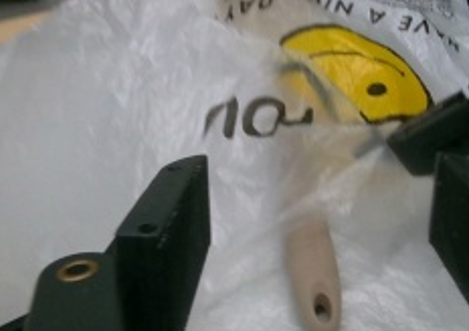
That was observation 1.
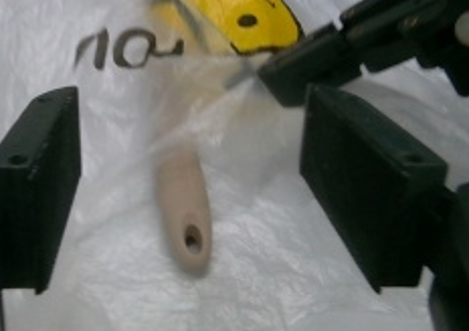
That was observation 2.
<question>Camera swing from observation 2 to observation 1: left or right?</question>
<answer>Left</answer>
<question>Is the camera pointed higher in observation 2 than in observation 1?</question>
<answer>No</answer>
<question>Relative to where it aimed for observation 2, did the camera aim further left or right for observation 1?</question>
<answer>Left</answer>
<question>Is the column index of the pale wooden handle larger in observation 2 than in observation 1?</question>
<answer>No</answer>
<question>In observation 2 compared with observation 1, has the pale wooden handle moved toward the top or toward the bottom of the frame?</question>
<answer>Toward the top</answer>
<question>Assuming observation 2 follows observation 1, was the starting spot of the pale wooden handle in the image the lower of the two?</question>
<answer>Yes</answer>
